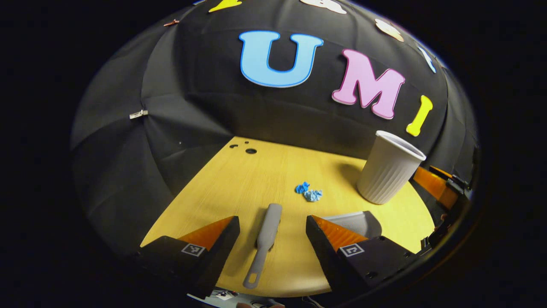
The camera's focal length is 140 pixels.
> Tell me the distance from the viewpoint to the desk near [239, 179].
About 45.8 centimetres
> How far back from the lens is the dustpan near [354, 219]?
About 32.7 centimetres
> Estimate the real-world distance between the bin near [389, 169] and the desk near [239, 179].
About 50.6 centimetres
> Taking depth into account, what's the distance between the dustpan near [354, 219] and the trash near [308, 192]?
About 18.9 centimetres
> Give me the depth of the trash near [308, 192].
About 42.1 centimetres
